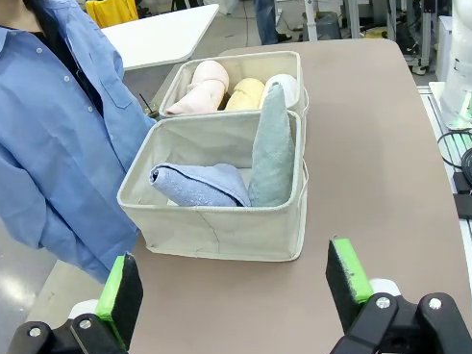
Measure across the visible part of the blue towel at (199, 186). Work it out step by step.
Actual size: about 6.1 cm
Endpoints: (199, 166), (199, 205)
Apparent size = 205 - 166 = 39 px
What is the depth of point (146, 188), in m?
0.631
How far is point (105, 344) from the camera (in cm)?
8.4
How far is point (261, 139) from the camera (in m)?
0.541
